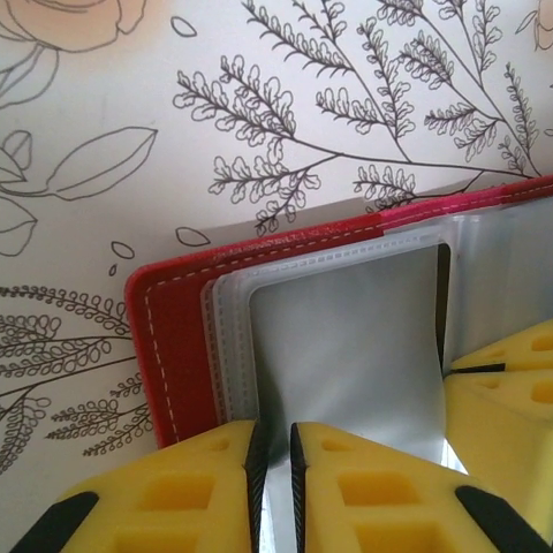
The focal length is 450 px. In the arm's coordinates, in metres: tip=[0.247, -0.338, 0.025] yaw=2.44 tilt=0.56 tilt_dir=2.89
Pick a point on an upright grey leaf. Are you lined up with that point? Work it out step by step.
Upright grey leaf: pixel (349, 334)
Where the gripper would land: (268, 433)
Error right in the image: about 0.021 m
Error up in the image: about 0.019 m
Image right, in the arm's axes = (cos(yaw), sin(yaw)) = (cos(2.44), sin(2.44)) = (-0.764, 0.645)
Image up, in the arm's axes = (-sin(yaw), cos(yaw)) = (-0.645, -0.764)
Move = error right * image right + error up * image up = 0.021 * (-0.764, 0.645) + 0.019 * (-0.645, -0.764) = (-0.028, -0.001) m
Goal = tip + move = (0.247, -0.338) + (-0.028, -0.001) = (0.219, -0.339) m
Length of the move = sqrt((-0.028)^2 + (-0.001)^2) = 0.028 m
Lined up (within 0.02 m)? 0.028 >= 0.02, so no
